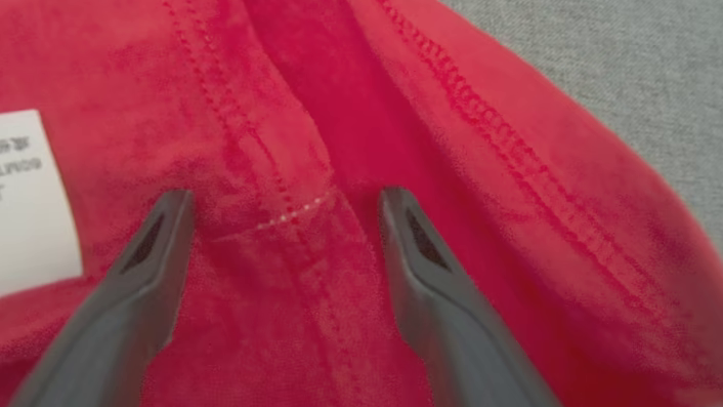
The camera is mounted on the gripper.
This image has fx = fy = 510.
Query: I'd like to know how much farther the spot at pixel (668, 100) is than the spot at pixel (217, 334) from where the camera is. Report lengths in mm.
Result: 42 millimetres
Query: So is the spot at pixel (285, 205) further from the camera than 50 millimetres, would you say?
Result: yes
Query: what is distance of the spot at pixel (240, 100) to the camera
Report lengths in mm.
Result: 114 millimetres
Query: What distance separates the spot at pixel (217, 334) from the spot at pixel (668, 100), in mm?
Result: 136 millimetres
Query: How far away does the spot at pixel (222, 0) sit from the point where this was shot, in mm?
Result: 117 millimetres
